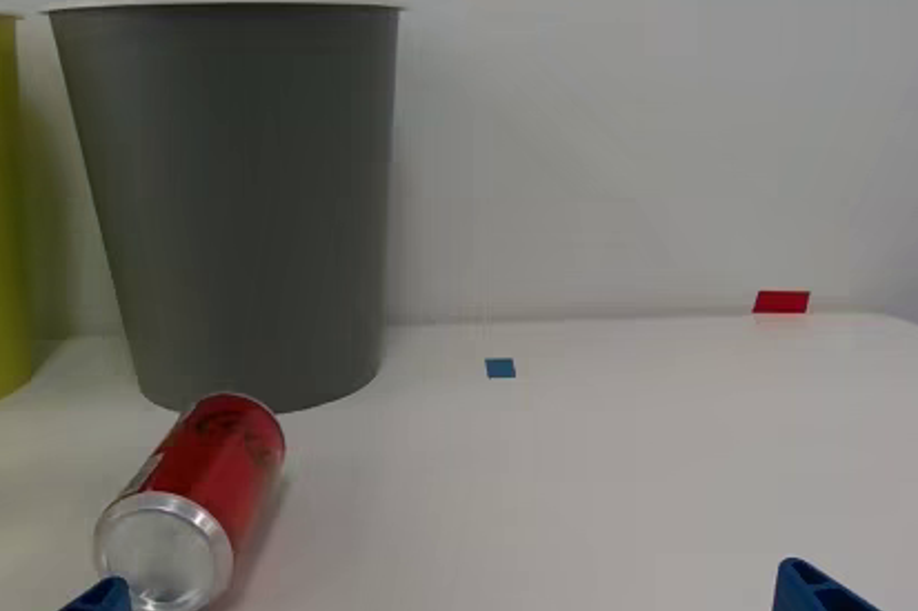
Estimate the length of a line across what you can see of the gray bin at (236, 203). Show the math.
Actual size ~ 16.9 cm
Opposite edges: (94, 207), (387, 207)
Size in the image = 387 - 94 = 293 px
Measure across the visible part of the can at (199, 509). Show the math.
Actual size ~ 5.1 cm
Opposite edges: (144, 465), (248, 549)
Size in the image = sqrt((248 - 144)**2 + (549 - 465)**2) = 134 px
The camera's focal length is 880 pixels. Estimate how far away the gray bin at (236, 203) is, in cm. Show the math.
Distance from the camera = focal length * actual size / size in the image = 880 * 16.9 / 293 = 50.8 cm
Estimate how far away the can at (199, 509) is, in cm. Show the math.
Distance from the camera = focal length * actual size / size in the image = 880 * 5.1 / 134 = 33.5 cm
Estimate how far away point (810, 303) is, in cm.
70.8
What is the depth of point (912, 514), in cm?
40.1
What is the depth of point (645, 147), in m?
0.657
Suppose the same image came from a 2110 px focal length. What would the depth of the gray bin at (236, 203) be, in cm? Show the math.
Distance from the camera = focal length * actual size / size in the image = 2110 * 16.9 / 293 = 121.7 cm
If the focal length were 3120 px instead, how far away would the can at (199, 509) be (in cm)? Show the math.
Distance from the camera = focal length * actual size / size in the image = 3120 * 5.1 / 134 = 118.7 cm
